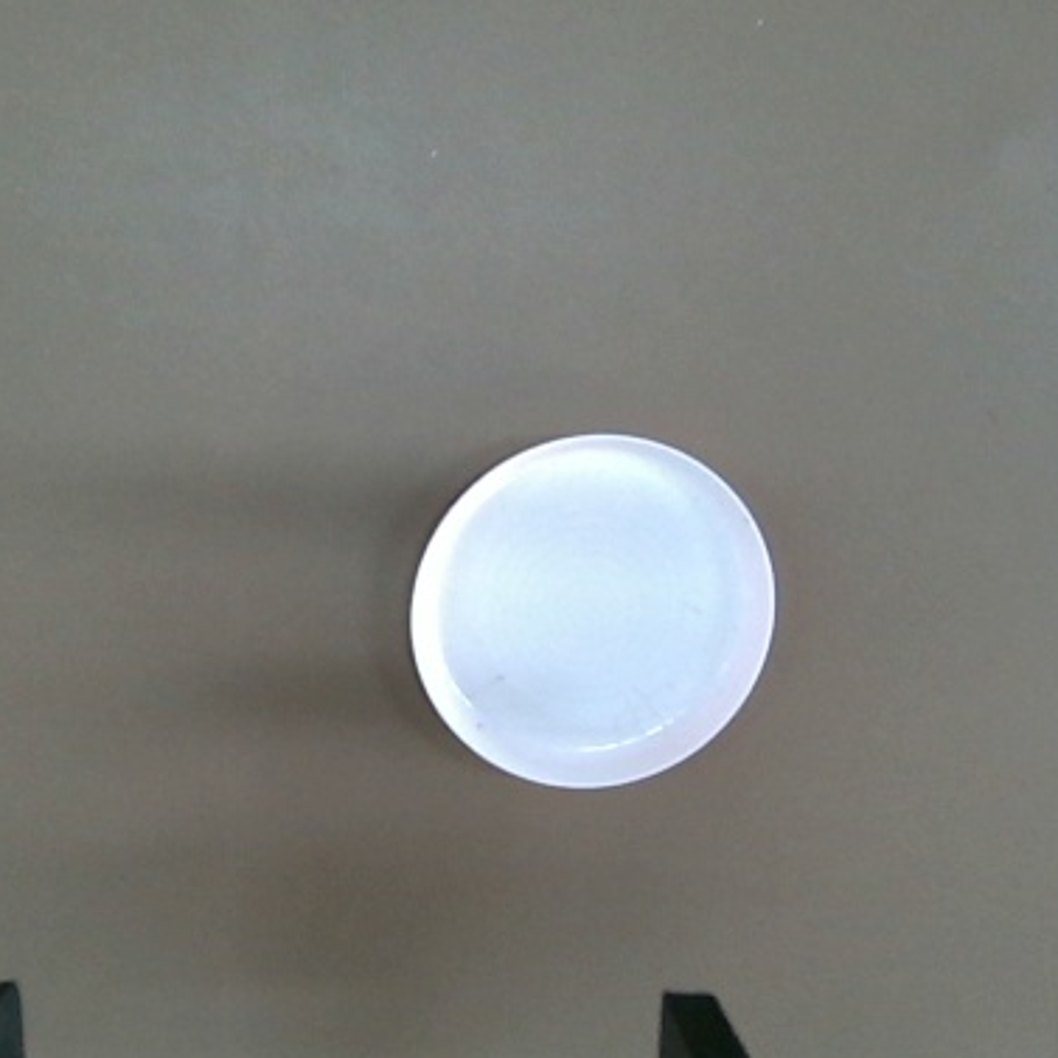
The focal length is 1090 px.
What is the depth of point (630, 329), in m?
0.530
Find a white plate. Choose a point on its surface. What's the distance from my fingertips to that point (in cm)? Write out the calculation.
Where the fingertips would meet: at (350, 1017), depth ≈ 16.4 cm
White plate: at (593, 610), depth ≈ 56.2 cm
Forward = object depth - fingertip depth = 56.2 - 16.4 = 39.8 cm
Right of the fingertips ≈ 9.9 cm
Down from the fingertips ≈ -6.6 cm
Distance = √(forward² + right² + down²) = √(39.8² + 9.9² + (-6.6)²) = 41.5 cm
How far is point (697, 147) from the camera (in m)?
0.509
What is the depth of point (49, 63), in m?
0.488
